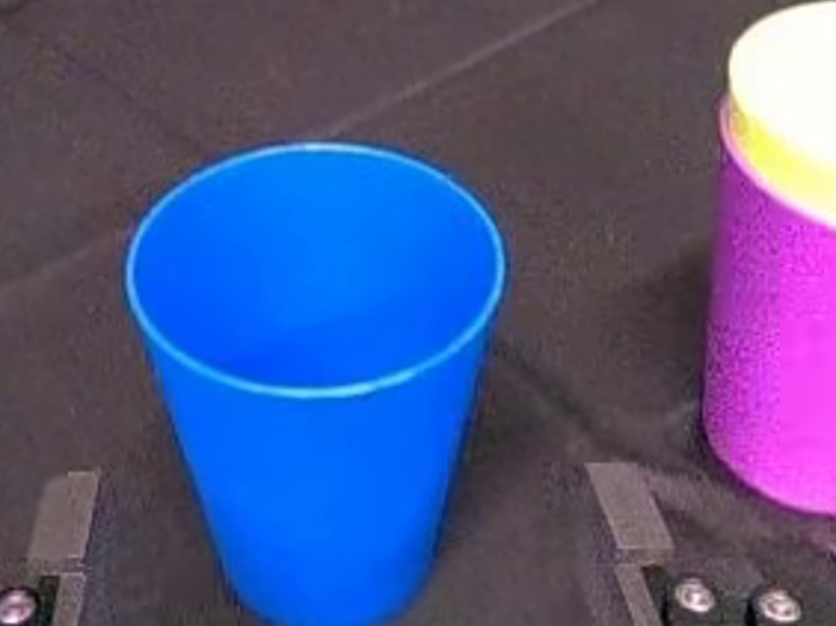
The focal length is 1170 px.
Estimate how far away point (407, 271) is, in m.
0.230
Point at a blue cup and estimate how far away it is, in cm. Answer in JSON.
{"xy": [312, 286], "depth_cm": 24.0}
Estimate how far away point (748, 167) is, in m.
0.211
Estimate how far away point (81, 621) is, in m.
0.155
